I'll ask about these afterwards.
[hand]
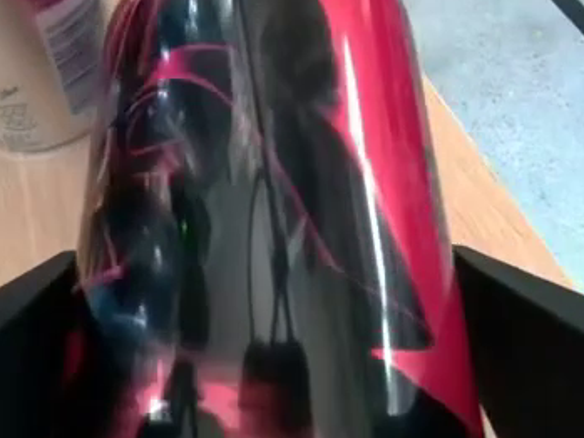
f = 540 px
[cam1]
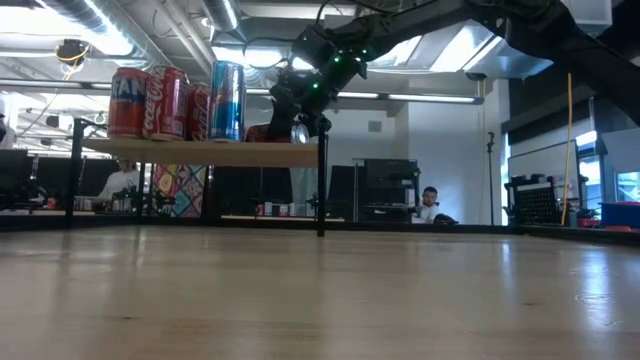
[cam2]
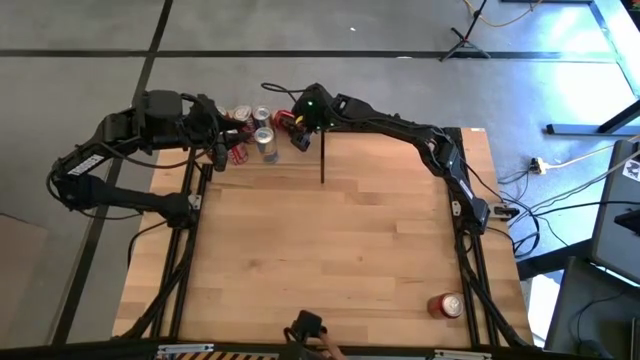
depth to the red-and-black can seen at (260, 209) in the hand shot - 76 mm.
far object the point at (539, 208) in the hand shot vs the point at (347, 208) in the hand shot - The point at (539, 208) in the hand shot.
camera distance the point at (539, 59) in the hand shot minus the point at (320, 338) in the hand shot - 1405 mm.
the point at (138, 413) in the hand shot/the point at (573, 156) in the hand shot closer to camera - The point at (138, 413) in the hand shot.
